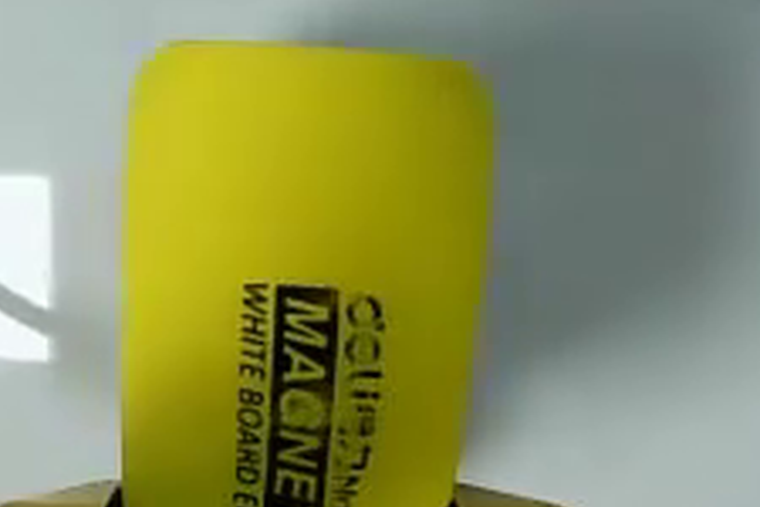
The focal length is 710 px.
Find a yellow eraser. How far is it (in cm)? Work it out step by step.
Pixel: (305, 245)
Edge pixels: (122, 376), (463, 395)
Span in pixels = sqrt((463 - 122)^2 + (395 - 376)^2) = 342 px
Actual span: about 4.4 cm
Depth = focal length * actual span / span in pixels = 710 * 4.4 / 342 = 9.1 cm
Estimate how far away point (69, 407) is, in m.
0.160
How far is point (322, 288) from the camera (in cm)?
8.7
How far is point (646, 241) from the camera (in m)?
0.161
